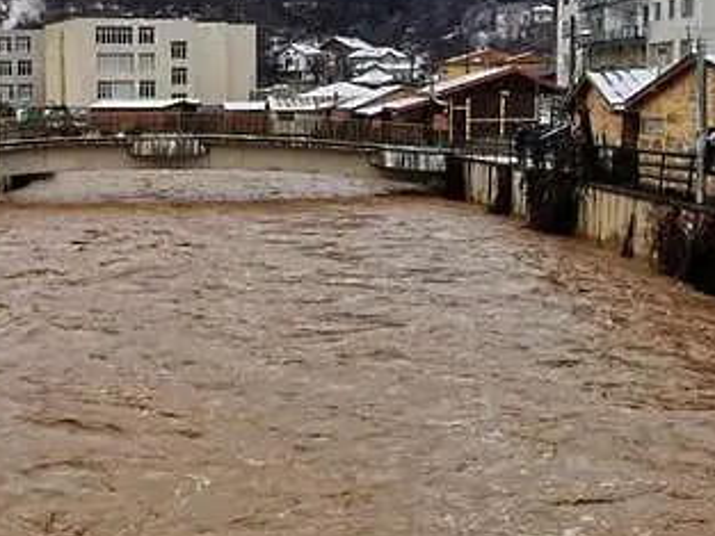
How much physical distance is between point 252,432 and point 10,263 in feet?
63.5

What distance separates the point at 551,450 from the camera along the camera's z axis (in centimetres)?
1612

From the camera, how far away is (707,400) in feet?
62.8

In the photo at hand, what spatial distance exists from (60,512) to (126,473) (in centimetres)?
144

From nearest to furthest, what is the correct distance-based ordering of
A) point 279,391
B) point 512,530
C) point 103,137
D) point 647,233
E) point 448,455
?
point 512,530 → point 448,455 → point 279,391 → point 647,233 → point 103,137

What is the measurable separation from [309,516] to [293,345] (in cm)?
903

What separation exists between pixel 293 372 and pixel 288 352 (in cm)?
164

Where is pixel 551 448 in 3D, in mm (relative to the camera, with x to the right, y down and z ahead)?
(2359, 2221, 16223)

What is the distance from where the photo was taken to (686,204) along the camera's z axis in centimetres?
3184

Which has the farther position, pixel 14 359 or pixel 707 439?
pixel 14 359

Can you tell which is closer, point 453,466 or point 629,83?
point 453,466

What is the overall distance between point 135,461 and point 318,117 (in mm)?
60272

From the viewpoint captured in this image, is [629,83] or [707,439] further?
[629,83]

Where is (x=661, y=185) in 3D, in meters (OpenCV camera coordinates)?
(7.96, -2.19, 35.15)

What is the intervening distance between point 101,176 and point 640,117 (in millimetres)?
41286

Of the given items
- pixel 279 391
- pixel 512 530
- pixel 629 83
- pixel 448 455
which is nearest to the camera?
pixel 512 530

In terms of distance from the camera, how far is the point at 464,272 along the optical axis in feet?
106

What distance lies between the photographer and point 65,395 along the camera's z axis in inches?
710

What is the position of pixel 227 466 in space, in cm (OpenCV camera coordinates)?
(-151, 230, 1474)

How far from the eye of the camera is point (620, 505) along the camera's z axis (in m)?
14.2

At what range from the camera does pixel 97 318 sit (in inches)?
969

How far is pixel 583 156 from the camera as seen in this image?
135 ft

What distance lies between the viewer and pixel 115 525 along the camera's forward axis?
12656 millimetres
